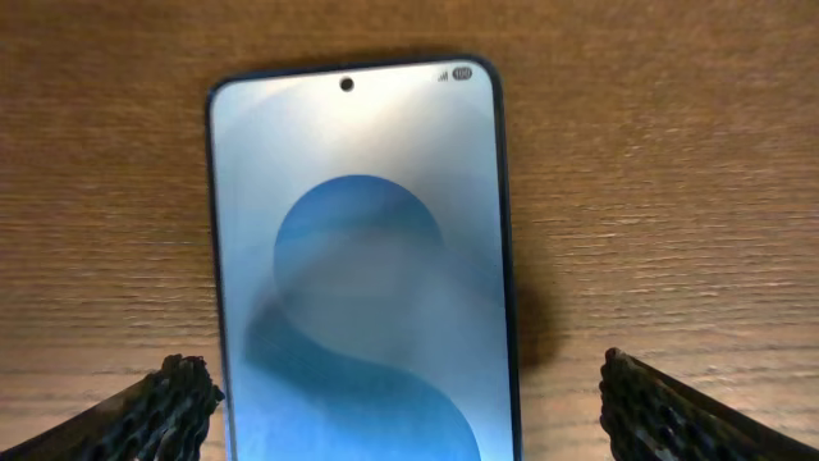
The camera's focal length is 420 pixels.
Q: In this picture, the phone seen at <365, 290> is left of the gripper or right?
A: left
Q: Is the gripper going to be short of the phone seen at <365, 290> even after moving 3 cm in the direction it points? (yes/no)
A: no
